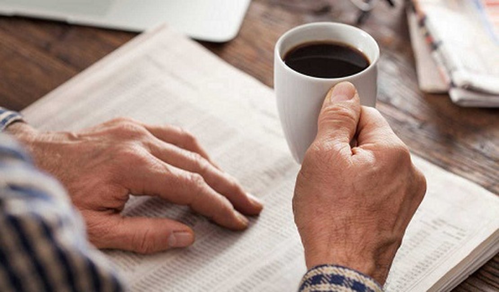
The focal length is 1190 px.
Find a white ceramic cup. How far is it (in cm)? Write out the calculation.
Position in the image: (314, 89)
Edge pixels: (286, 139), (352, 26)
Size in the image = √((352 − 286)² + (139 − 26)²) = 131 px
True size ≈ 9.2 cm
Depth = focal length × true size ÷ size in the image = 1190 × 9.2 ÷ 131 = 83.6 cm
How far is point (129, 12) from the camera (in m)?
1.071
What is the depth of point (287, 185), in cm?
90.6
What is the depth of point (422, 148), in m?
0.937
